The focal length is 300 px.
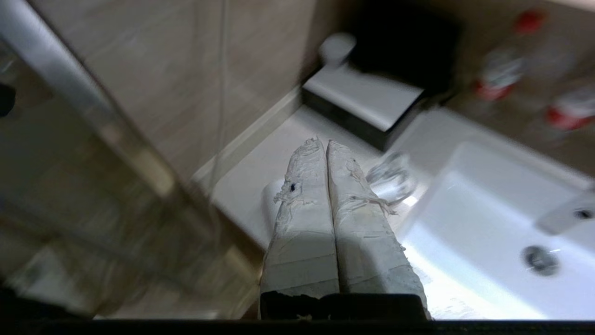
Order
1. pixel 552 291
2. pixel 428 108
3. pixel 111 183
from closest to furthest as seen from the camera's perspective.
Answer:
pixel 552 291 < pixel 428 108 < pixel 111 183

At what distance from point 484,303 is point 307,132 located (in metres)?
0.49

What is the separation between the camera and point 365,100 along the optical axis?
2.093 ft

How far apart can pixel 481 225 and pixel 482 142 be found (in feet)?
0.61

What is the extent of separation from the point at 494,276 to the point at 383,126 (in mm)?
380

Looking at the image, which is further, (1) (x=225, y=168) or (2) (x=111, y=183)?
(2) (x=111, y=183)

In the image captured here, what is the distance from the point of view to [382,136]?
2.023 feet

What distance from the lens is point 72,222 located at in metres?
1.27

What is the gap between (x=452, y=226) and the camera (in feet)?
2.19

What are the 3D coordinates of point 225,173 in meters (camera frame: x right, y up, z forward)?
(-0.149, -0.007, 0.622)

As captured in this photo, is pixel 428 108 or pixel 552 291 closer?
pixel 552 291

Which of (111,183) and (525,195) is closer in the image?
(525,195)

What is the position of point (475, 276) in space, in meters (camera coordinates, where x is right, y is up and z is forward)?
(0.359, -0.216, 0.608)

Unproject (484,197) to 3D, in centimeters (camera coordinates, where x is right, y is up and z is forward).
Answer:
(41.5, -6.3, 67.1)

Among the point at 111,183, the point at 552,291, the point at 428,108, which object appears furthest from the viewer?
the point at 111,183

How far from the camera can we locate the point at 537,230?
63.4 cm

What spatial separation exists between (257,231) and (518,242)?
557 mm

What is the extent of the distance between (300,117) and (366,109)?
6.48 inches

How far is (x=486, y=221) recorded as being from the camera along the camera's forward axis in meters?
0.67

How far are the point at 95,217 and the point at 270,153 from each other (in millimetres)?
1110

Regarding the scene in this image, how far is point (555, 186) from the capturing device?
63.3 centimetres

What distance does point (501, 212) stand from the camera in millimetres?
667

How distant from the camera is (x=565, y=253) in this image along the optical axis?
603 millimetres
